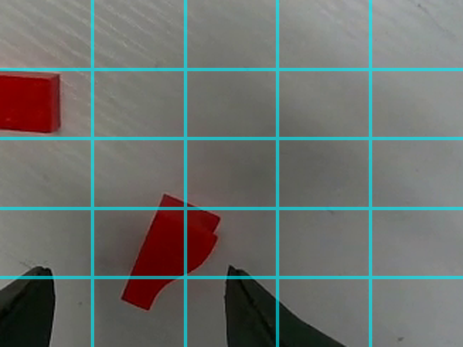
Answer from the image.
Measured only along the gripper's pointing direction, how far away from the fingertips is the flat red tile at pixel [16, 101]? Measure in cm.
4.5 centimetres.
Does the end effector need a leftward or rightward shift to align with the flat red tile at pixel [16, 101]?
Left.
